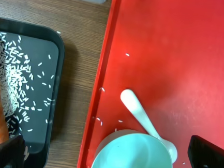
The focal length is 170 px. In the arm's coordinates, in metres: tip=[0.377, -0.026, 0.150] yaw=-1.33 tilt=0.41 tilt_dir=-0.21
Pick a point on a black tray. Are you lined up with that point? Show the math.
Black tray: pixel (55, 84)
Where the gripper would land: (87, 97)
Offset right in the picture ≈ -0.045 m
Offset up in the picture ≈ 0.020 m
Picture right, in the arm's axes = (cos(yaw), sin(yaw)) = (cos(-1.33), sin(-1.33)) = (0.238, -0.971)
Picture up, in the arm's axes = (-sin(yaw), cos(yaw)) = (0.971, 0.238)
Move = offset right * picture right + offset up * picture up = -0.045 * (0.238, -0.971) + 0.020 * (0.971, 0.238) = (0.009, 0.048) m
Target = tip + move = (0.377, -0.026) + (0.009, 0.048) = (0.386, 0.022) m
Distance to move = sqrt(0.009^2 + 0.048^2) = 0.049 m
Lined up (within 0.02 m)? 0.049 >= 0.02, so no
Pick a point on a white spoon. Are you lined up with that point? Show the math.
White spoon: pixel (141, 118)
Where the gripper would land: (87, 97)
Offset right in the picture ≈ 0.087 m
Offset up in the picture ≈ -0.035 m
Picture right, in the arm's axes = (cos(yaw), sin(yaw)) = (cos(-1.33), sin(-1.33)) = (0.238, -0.971)
Picture up, in the arm's axes = (-sin(yaw), cos(yaw)) = (0.971, 0.238)
Move = offset right * picture right + offset up * picture up = 0.087 * (0.238, -0.971) + (-0.035) * (0.971, 0.238) = (-0.013, -0.093) m
Target = tip + move = (0.377, -0.026) + (-0.013, -0.093) = (0.364, -0.119) m
Distance to move = sqrt((-0.013)^2 + (-0.093)^2) = 0.094 m
Lined up (within 0.02 m)? 0.094 >= 0.02, so no
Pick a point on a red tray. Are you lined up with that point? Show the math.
Red tray: pixel (191, 53)
Where the gripper would land: (87, 97)
Offset right in the picture ≈ 0.171 m
Offset up in the picture ≈ 0.071 m
Picture right, in the arm's axes = (cos(yaw), sin(yaw)) = (cos(-1.33), sin(-1.33)) = (0.238, -0.971)
Picture up, in the arm's axes = (-sin(yaw), cos(yaw)) = (0.971, 0.238)
Move = offset right * picture right + offset up * picture up = 0.171 * (0.238, -0.971) + 0.071 * (0.971, 0.238) = (0.110, -0.149) m
Target = tip + move = (0.377, -0.026) + (0.110, -0.149) = (0.487, -0.175) m
Distance to move = sqrt(0.110^2 + (-0.149)^2) = 0.185 m
Lined up (within 0.02 m)? 0.185 >= 0.02, so no
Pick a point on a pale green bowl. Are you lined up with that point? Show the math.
Pale green bowl: pixel (131, 157)
Where the gripper would land: (87, 97)
Offset right in the picture ≈ 0.071 m
Offset up in the picture ≈ -0.100 m
Picture right, in the arm's axes = (cos(yaw), sin(yaw)) = (cos(-1.33), sin(-1.33)) = (0.238, -0.971)
Picture up, in the arm's axes = (-sin(yaw), cos(yaw)) = (0.971, 0.238)
Move = offset right * picture right + offset up * picture up = 0.071 * (0.238, -0.971) + (-0.100) * (0.971, 0.238) = (-0.080, -0.093) m
Target = tip + move = (0.377, -0.026) + (-0.080, -0.093) = (0.297, -0.119) m
Distance to move = sqrt((-0.080)^2 + (-0.093)^2) = 0.123 m
Lined up (within 0.02 m)? 0.123 >= 0.02, so no
